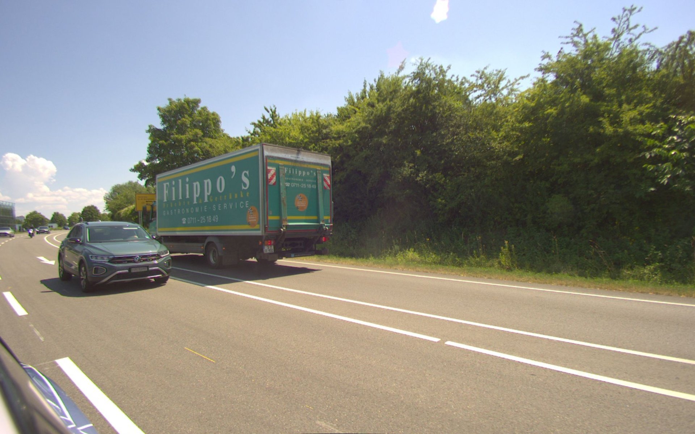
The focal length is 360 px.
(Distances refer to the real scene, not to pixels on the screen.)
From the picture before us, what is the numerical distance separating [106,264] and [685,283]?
1360cm

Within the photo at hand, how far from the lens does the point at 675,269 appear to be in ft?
30.2

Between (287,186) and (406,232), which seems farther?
(406,232)

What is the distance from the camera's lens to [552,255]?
1119cm

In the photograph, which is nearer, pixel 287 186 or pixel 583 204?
pixel 287 186

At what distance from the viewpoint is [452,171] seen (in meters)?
15.8

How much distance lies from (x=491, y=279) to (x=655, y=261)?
4498mm

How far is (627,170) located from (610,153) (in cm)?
69

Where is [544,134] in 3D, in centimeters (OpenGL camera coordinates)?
(716, 280, -1280)

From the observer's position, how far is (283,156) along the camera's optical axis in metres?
8.59

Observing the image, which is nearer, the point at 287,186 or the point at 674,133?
the point at 287,186

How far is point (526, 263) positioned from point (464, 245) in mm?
2486

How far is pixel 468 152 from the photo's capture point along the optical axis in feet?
49.8

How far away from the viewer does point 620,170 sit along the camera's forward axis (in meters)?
13.1

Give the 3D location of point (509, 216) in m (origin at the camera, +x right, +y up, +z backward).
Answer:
(6.07, -0.04, -13.08)

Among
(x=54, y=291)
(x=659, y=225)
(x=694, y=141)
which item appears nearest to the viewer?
(x=54, y=291)

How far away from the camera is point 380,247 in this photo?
608 inches

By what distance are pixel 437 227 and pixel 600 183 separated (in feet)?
18.5

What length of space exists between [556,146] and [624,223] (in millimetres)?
3239

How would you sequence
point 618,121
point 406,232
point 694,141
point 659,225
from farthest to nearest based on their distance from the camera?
point 406,232 → point 618,121 → point 659,225 → point 694,141

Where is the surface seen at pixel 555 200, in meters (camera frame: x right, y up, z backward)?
(7.01, 0.48, -11.86)

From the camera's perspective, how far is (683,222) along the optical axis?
32.9 feet

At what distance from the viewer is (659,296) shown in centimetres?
687
